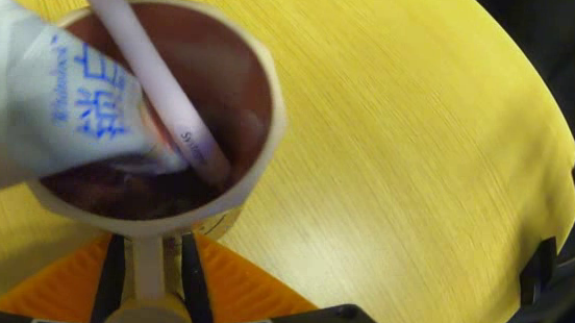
Looking through the camera, the surface at 310,41 is about 24 centimetres away.
The surface at 11,195 has a depth from the camera of 14 centimetres.
Weighing the surface at 364,26 against the surface at 328,169 for camera distance, the nearer is the surface at 328,169.
From the camera's viewpoint, the closer of the surface at 406,229 and the surface at 4,214 is the surface at 4,214.
The distance between the lens and the surface at 290,207 is 20 centimetres.
